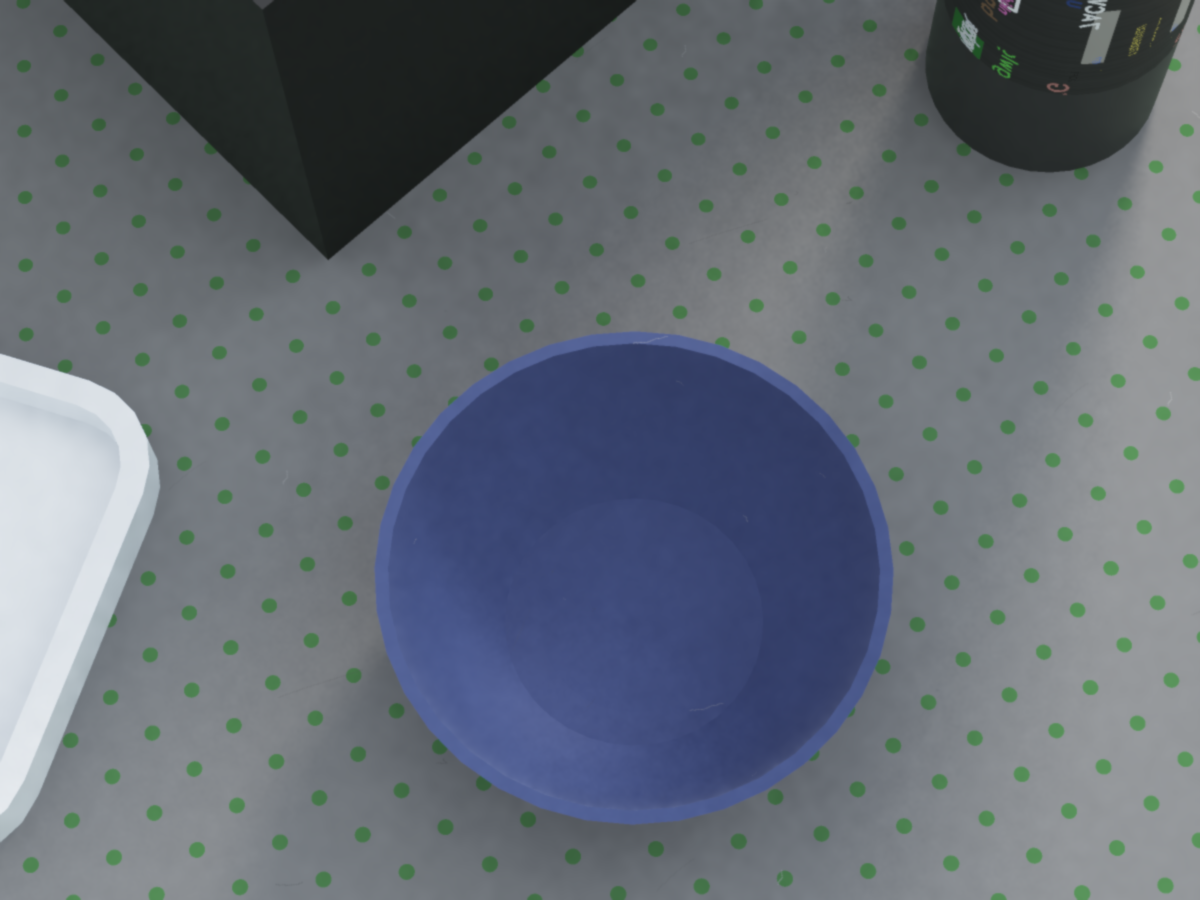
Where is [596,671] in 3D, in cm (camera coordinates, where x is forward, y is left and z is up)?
(59.5, 0.1, -5.2)

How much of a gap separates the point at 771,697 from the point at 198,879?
0.451 ft

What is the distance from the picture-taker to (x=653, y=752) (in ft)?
1.92

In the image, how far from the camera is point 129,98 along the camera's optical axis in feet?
2.15

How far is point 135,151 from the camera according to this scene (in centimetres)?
65.1

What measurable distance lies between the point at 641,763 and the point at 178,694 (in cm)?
11.1

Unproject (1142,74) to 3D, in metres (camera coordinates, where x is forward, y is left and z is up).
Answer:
(0.608, -0.129, 0.090)

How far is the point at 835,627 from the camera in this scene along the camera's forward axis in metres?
0.58

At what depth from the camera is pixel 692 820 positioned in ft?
1.92

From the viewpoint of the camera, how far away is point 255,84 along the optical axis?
57.4 centimetres

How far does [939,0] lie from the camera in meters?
0.62

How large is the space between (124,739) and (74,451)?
0.07 m

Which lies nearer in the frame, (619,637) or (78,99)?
(619,637)

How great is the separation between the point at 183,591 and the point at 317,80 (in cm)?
12.8

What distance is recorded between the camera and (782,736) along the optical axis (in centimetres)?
57.0

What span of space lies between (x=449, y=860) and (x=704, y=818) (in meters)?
0.06

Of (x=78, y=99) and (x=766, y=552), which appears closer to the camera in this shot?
(x=766, y=552)

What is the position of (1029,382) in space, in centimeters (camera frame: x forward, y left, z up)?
(62.4, -10.5, 1.7)

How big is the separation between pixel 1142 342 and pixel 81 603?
26.4 centimetres

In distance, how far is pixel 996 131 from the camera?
633mm

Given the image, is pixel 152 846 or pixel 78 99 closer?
pixel 152 846
